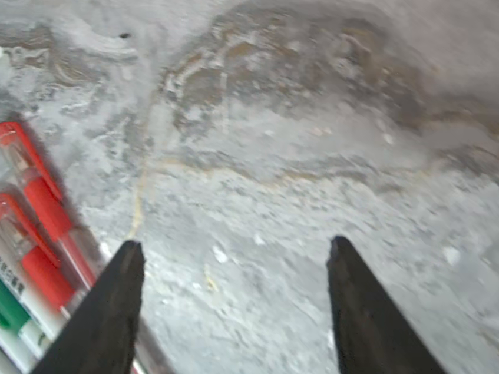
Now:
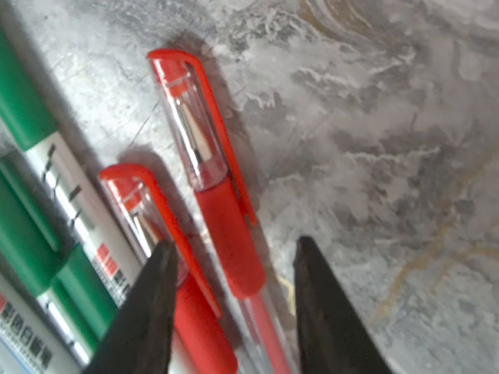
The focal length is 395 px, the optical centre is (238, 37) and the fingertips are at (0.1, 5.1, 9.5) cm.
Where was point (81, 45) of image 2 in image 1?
out of view
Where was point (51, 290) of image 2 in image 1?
out of view
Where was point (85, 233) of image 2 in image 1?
out of view
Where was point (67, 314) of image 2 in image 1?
out of view
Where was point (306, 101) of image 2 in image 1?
[69, 121]
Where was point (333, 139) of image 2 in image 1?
[85, 135]
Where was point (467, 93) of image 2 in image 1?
[130, 85]
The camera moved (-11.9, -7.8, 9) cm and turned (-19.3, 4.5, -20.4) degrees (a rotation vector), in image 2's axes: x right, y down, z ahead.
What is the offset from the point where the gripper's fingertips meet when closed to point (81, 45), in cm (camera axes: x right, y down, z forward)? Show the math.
In image 1: out of view, so can't triangulate
Depth by eye: about 11.5 cm
Right of the camera = (x - centre x) * depth / focal length = (81 - 238) * 11.5 / 395 = -4.6 cm
Down from the camera = (y - centre y) * depth / focal length = (45 - 37) * 11.5 / 395 = 0.2 cm
Offset = (right, down, depth) - fingertips = (-4.6, 0.2, 11.5) - (0.1, 5.1, 9.5) = (-4.7, -4.9, 2.0) cm
Between the fingers? no
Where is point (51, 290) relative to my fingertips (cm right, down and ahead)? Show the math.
In image 1: out of view, so can't triangulate
Depth by eye: about 11.8 cm
Right of the camera: about -5.6 cm
Down from the camera: about 7.1 cm
Offset = (right, down, depth) - fingertips = (-5.6, 7.1, 11.8) - (0.1, 5.1, 9.5) = (-5.7, 2.0, 2.3) cm
Between the fingers? no
